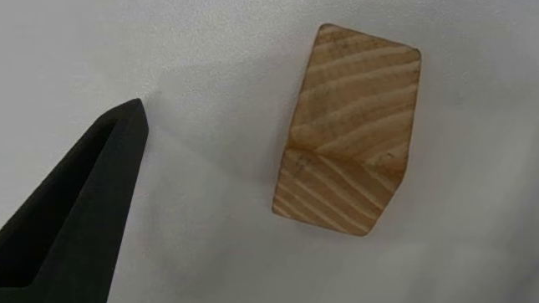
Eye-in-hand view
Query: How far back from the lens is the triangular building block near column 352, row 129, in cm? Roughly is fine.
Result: 11 cm
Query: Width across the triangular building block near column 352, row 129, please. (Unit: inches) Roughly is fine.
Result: 1 in
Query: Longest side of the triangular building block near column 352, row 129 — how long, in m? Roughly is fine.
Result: 0.05 m
